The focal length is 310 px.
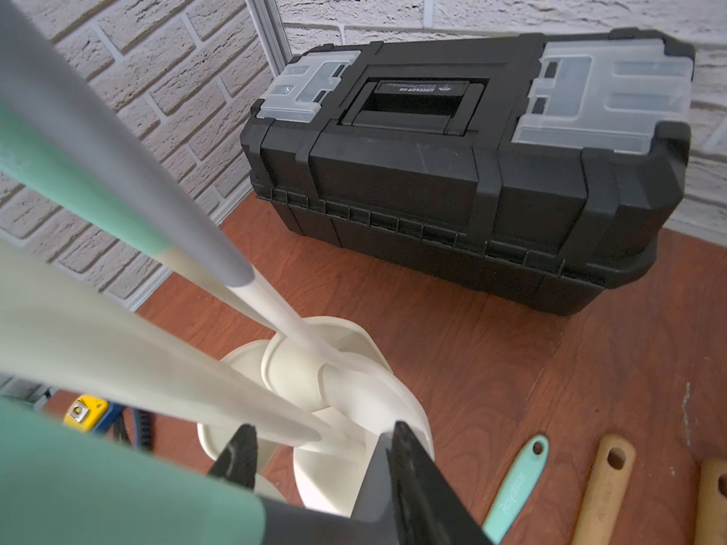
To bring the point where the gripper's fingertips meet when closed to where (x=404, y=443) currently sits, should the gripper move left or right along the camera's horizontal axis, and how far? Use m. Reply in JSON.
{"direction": "right", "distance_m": 0.022}

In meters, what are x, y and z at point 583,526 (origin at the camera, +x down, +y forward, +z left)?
(0.187, 0.270, -0.171)

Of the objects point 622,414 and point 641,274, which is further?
point 622,414

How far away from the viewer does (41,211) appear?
0.381 m

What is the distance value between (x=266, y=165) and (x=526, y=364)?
351 mm

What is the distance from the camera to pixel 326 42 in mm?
462

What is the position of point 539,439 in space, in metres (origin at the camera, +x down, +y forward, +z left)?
(0.141, 0.303, -0.156)

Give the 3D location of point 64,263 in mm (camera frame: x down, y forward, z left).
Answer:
(-13, 427, 474)

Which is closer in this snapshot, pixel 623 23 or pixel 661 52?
pixel 661 52

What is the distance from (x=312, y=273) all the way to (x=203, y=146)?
327 millimetres

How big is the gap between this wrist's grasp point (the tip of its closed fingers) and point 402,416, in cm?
9.0

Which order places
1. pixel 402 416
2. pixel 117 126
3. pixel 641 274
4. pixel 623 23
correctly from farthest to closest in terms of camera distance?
1. pixel 623 23
2. pixel 641 274
3. pixel 402 416
4. pixel 117 126

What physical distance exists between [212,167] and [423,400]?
0.531m

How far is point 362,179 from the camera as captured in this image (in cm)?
29.8

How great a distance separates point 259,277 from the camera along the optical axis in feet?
0.293

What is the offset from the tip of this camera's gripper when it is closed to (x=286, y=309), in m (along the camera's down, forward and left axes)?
(-0.037, 0.013, 0.016)

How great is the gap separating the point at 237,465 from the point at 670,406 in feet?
1.277

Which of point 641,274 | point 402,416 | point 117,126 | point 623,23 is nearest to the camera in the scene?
point 117,126

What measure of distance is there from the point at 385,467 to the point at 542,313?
311 mm

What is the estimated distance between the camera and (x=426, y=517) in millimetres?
67

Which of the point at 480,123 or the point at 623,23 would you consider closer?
the point at 480,123

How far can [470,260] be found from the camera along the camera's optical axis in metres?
0.329

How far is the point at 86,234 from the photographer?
43.6 centimetres

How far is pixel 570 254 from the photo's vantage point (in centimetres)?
26.6

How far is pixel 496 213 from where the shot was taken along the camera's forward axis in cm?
26.2

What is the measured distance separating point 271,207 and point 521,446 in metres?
0.455

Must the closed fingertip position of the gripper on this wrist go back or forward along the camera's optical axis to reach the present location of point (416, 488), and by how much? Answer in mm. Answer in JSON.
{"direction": "back", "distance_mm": 23}
